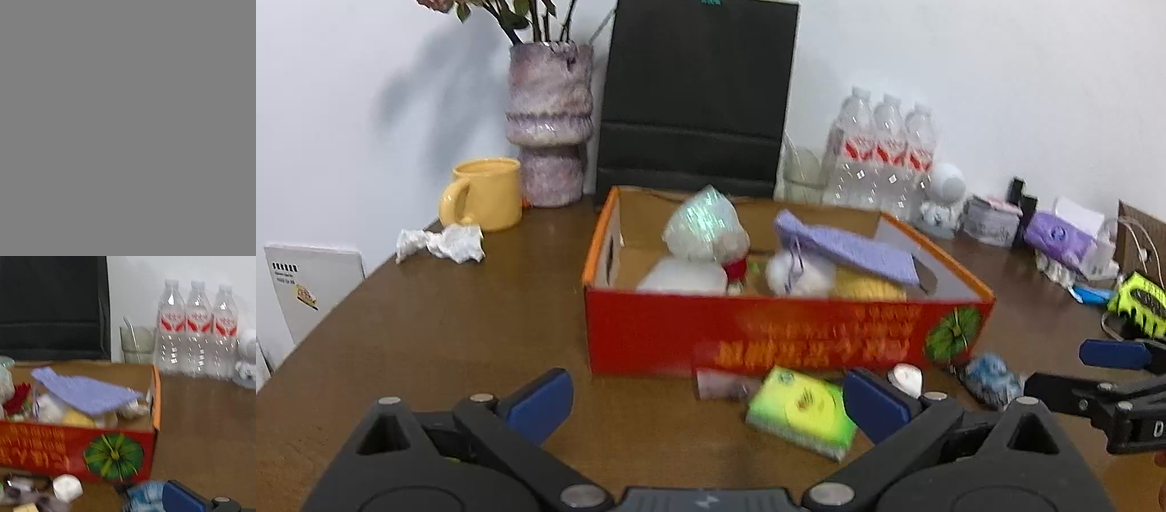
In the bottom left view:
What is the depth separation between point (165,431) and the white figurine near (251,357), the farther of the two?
199mm
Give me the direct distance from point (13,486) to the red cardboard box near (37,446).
49mm
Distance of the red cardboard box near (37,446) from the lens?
265mm
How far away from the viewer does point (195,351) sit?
635mm
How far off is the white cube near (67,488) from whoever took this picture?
255mm
